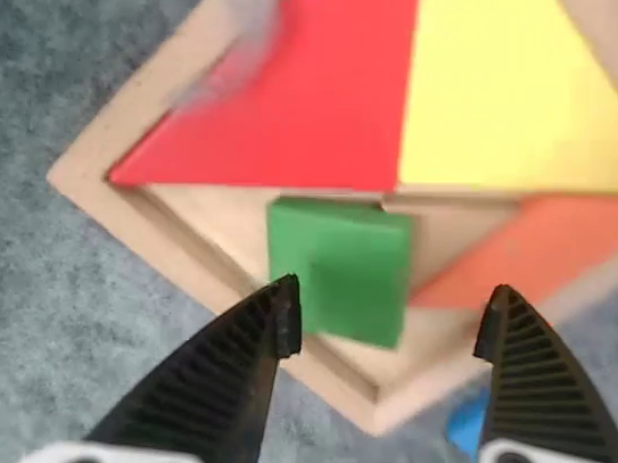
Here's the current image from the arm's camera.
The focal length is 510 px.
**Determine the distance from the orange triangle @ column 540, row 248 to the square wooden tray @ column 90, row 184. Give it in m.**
approx. 0.112 m

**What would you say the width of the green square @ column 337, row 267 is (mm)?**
approx. 36 mm

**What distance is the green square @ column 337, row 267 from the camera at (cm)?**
approx. 12.8 cm

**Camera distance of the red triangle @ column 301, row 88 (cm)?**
approx. 11.2 cm

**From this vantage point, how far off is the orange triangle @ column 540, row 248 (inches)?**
approx. 5.2 in

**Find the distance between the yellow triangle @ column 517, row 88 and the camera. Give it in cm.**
approx. 11.3 cm

